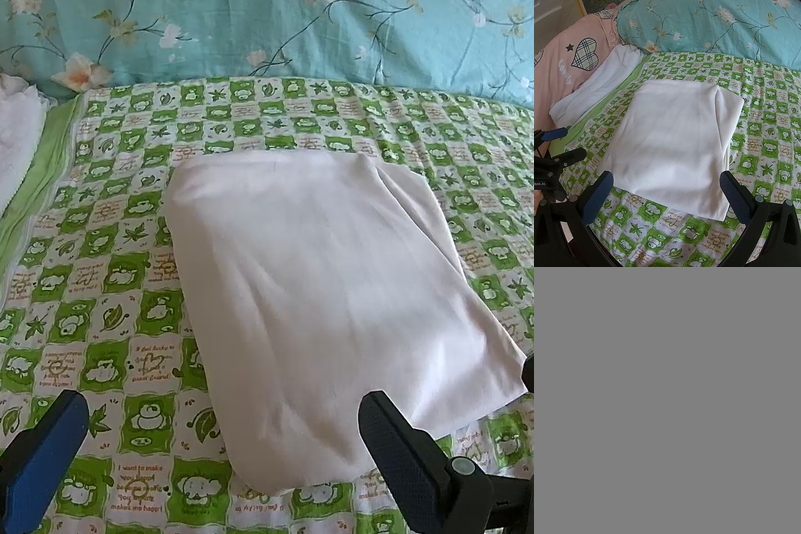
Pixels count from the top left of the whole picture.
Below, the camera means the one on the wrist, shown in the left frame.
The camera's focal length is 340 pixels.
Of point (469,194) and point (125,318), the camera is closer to point (125,318).
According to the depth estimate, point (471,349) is 23.8 cm from the camera.
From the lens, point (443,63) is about 51.5 cm away.
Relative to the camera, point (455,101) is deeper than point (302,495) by 33.3 cm.
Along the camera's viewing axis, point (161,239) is 34.1 cm out.
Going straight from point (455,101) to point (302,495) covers 65.7 cm.
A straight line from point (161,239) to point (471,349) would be 30.6 cm long.
